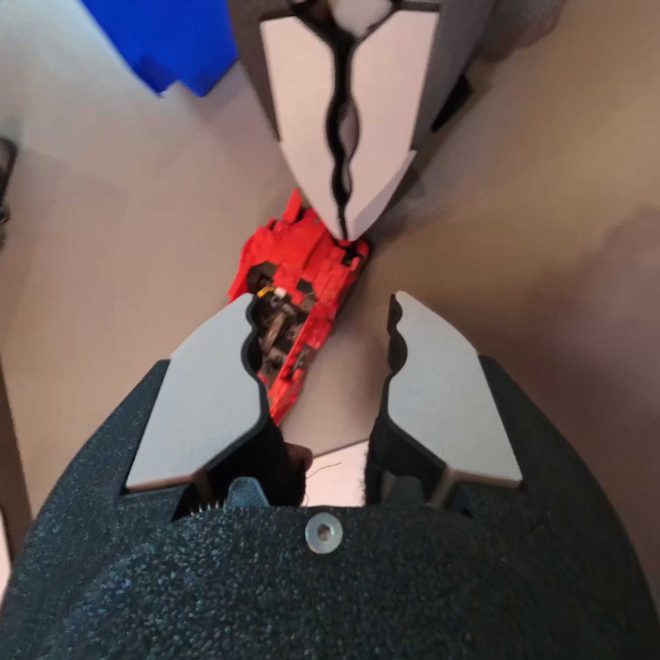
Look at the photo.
Okay, point 188,419 versus the blue bin at 162,13: which one's closer to the camera?
Point 188,419.
Distance from the blue bin at 162,13 to point 182,7?
Roughly 13 mm.
Quick one: depth of point 130,40?
Roughly 174 mm.
What's the range from the camera to point 530,383?
Roughly 160 mm.
From the camera's point of view, is point 657,453 or point 182,7 farther away?
Point 182,7.
Where along the depth axis is point 358,264, counting from the camera?
Roughly 174 mm.
What's the distance from my viewpoint to point 232,14?
Roughly 110 mm.
